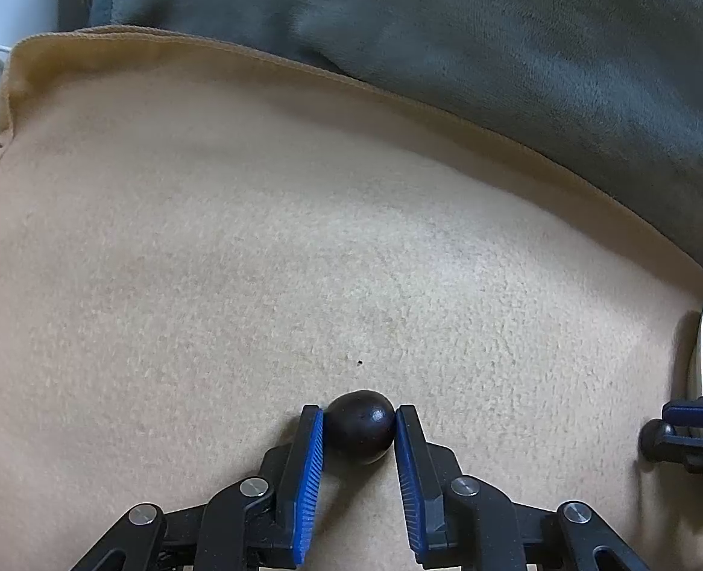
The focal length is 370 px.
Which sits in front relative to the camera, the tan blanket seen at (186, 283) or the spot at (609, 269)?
That's the tan blanket seen at (186, 283).

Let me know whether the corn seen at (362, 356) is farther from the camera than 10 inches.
I can't find the corn in this picture.

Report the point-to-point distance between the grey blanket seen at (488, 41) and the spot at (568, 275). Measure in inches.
Looks like 5.1 inches.

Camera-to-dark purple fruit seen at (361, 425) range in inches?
Estimated at 4.3 inches.

